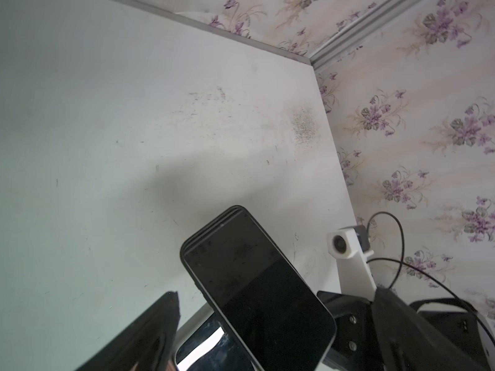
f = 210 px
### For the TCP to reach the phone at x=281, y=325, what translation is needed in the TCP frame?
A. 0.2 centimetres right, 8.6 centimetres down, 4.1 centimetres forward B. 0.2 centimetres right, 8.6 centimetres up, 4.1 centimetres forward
A. 0.2 centimetres right, 8.6 centimetres down, 4.1 centimetres forward

